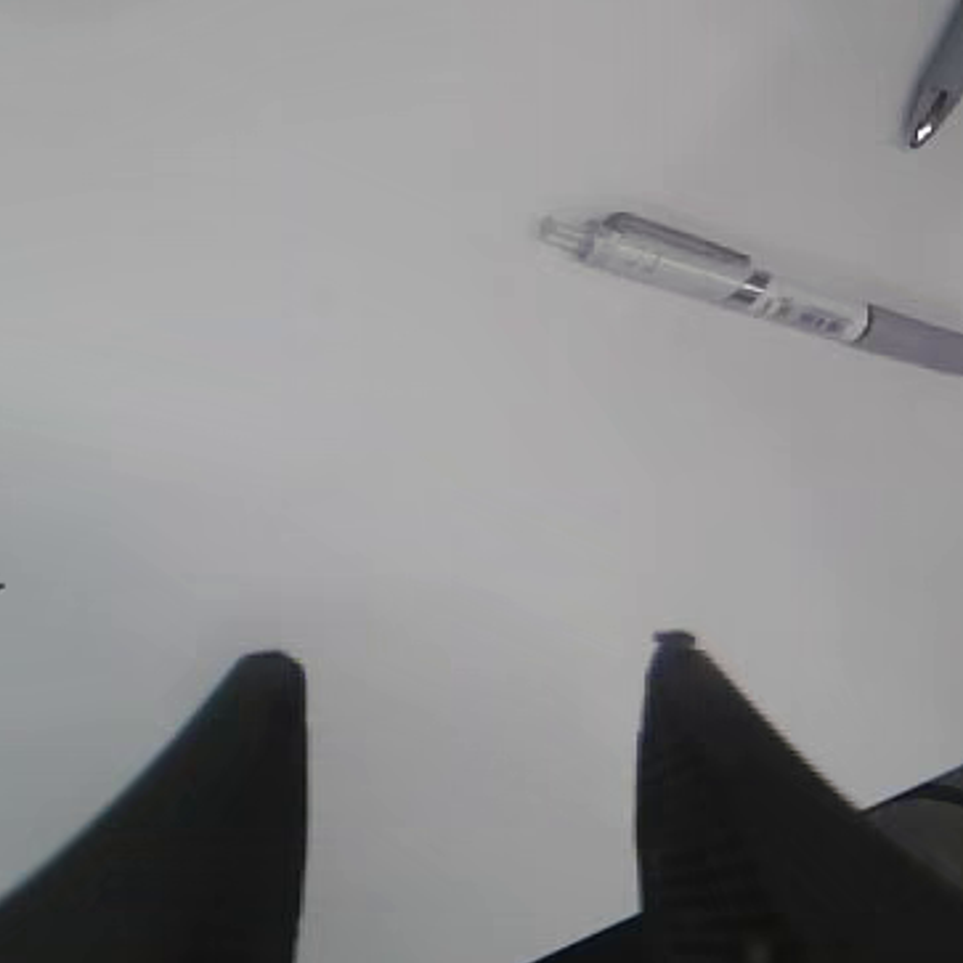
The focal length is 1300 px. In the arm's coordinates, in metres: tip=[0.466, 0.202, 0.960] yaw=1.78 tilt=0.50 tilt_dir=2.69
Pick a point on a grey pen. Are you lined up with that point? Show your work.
Grey pen: at (624, 245)
Where the gripper would land: (202, 550)
Error right in the picture ~ 0.104 m
Error up in the picture ~ 0.076 m
Picture right, in the arm's axes = (cos(yaw), sin(yaw)) = (cos(1.78), sin(1.78)) = (-0.208, 0.978)
Picture up, in the arm's axes = (-sin(yaw), cos(yaw)) = (-0.978, -0.208)
Move = error right * picture right + error up * picture up = 0.104 * (-0.208, 0.978) + 0.076 * (-0.978, -0.208) = (-0.096, 0.086) m
Target = tip + move = (0.466, 0.202) + (-0.096, 0.086) = (0.370, 0.288) m
Distance to move = sqrt((-0.096)**2 + 0.086**2) = 0.129 m
Lined up (within 0.02 m)? 0.129 >= 0.02, so no
